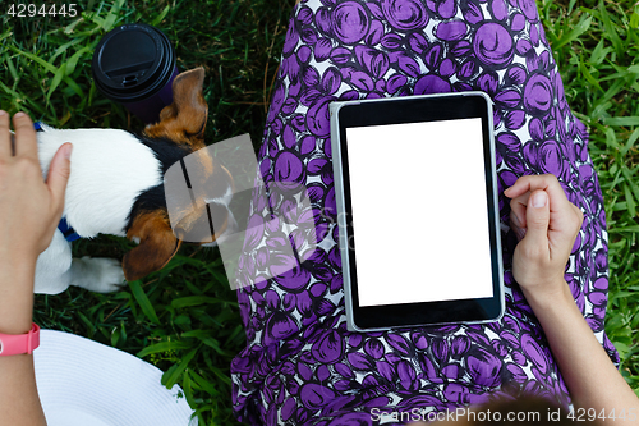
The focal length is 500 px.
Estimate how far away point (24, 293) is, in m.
0.408
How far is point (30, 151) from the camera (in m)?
0.441
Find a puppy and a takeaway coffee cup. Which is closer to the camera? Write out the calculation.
Puppy: at (132, 193), depth ≈ 46.3 cm
Takeaway coffee cup: at (136, 69), depth ≈ 55.0 cm
Compare the depths: 46.3 < 55.0
Closer: puppy
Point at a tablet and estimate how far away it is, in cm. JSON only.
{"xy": [417, 210], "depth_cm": 44.9}
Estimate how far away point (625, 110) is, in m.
0.681
